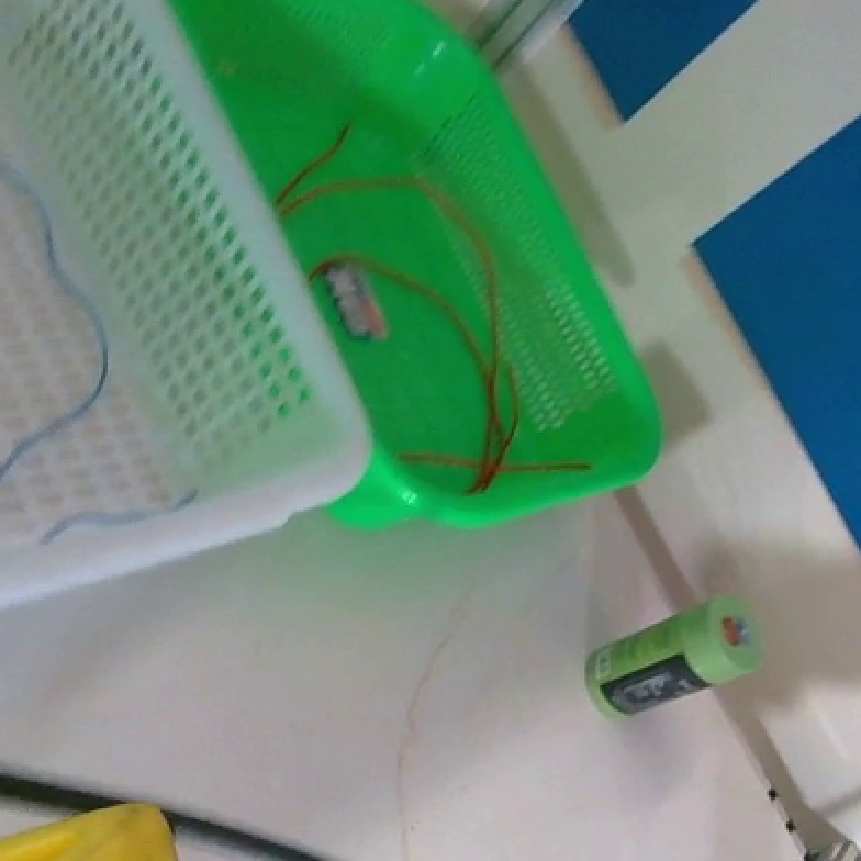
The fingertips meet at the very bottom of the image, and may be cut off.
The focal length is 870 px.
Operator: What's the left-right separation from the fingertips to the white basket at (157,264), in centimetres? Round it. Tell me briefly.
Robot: 19cm to the left, more or less.
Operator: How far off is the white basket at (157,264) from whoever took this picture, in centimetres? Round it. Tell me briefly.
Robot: Its depth is about 42cm.
